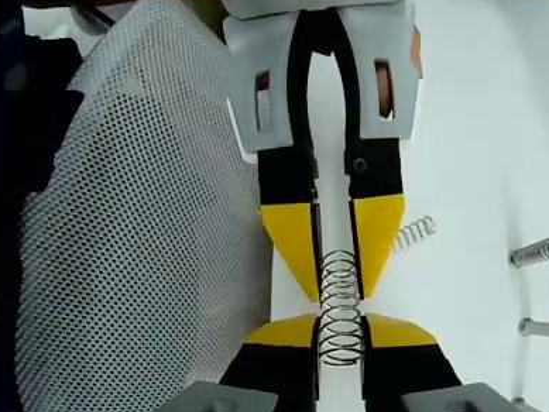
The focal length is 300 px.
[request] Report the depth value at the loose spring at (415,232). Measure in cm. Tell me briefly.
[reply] Looking through the camera, the loose spring at (415,232) is about 21.8 cm away.
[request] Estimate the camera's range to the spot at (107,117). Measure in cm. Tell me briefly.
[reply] Along the camera's viewing axis, the spot at (107,117) is 16.2 cm out.
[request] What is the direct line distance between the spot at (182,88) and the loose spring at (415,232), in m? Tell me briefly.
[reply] The distance from the spot at (182,88) to the loose spring at (415,232) is 0.211 m.
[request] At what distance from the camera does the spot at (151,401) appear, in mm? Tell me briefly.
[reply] Measured from the camera, the spot at (151,401) is 165 mm away.
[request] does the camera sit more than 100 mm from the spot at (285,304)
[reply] Yes.
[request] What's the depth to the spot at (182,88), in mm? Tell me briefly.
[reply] Seen from the camera, the spot at (182,88) lies at a depth of 202 mm.
